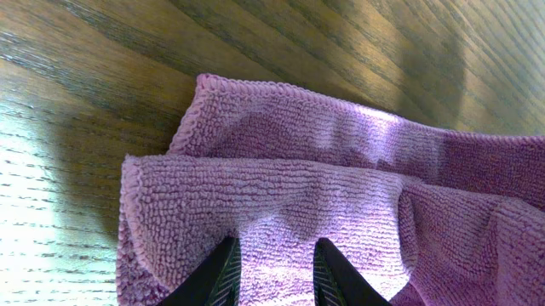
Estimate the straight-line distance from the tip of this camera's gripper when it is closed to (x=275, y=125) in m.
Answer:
0.044

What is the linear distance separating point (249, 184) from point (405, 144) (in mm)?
88

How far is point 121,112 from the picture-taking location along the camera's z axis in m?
0.082

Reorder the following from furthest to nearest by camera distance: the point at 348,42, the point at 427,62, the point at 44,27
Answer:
1. the point at 427,62
2. the point at 348,42
3. the point at 44,27

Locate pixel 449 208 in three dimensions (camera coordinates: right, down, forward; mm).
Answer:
(70, 22, 110)

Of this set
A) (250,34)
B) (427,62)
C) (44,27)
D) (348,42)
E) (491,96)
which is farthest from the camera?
(491,96)

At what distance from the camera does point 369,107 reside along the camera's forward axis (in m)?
0.123

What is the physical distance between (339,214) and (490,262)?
5.8 cm

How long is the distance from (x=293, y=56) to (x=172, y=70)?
4.4cm

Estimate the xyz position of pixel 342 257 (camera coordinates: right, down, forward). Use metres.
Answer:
(0.019, 0.029, 0.077)

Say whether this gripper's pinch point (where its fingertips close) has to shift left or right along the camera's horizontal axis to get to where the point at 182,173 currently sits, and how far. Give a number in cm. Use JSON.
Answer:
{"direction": "left", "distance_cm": 2.5}

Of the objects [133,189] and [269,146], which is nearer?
[133,189]

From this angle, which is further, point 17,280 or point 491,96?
point 491,96

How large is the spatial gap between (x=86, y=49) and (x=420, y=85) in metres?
0.144

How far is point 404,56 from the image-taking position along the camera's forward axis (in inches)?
5.19

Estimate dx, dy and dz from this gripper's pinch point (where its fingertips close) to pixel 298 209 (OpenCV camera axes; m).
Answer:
(0.009, -0.014, 0.001)

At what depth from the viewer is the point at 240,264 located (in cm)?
9.3

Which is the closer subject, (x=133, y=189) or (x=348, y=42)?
(x=133, y=189)

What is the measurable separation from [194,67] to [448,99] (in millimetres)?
143

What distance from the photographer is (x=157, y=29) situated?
0.081 meters

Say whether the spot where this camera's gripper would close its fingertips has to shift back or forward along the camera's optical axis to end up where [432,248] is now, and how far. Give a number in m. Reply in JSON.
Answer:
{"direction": "forward", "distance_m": 0.020}

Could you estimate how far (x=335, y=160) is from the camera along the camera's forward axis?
117mm

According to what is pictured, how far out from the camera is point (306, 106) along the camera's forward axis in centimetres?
10.3

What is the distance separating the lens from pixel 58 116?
0.075 metres

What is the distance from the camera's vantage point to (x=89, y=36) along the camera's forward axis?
0.243ft

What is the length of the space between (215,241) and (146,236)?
0.019 metres

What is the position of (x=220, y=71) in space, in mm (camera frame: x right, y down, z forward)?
(-18, -28, 93)
